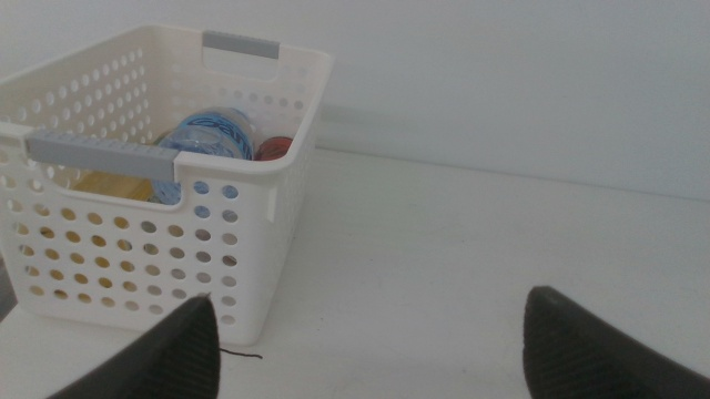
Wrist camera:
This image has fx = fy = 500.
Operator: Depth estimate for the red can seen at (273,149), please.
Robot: ~48.1 centimeters.
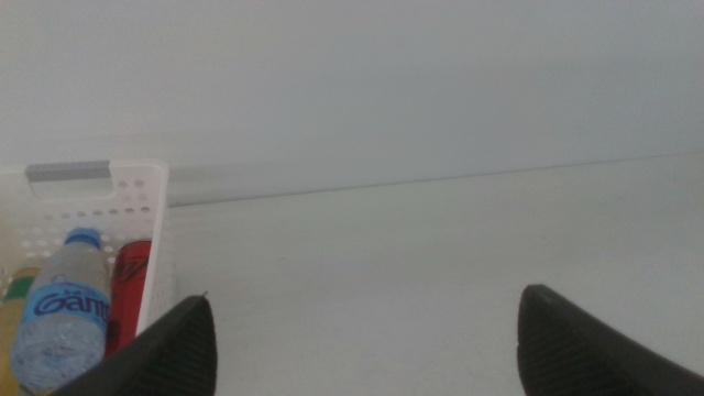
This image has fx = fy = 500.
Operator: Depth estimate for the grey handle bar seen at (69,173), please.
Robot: ~46.5 centimeters.
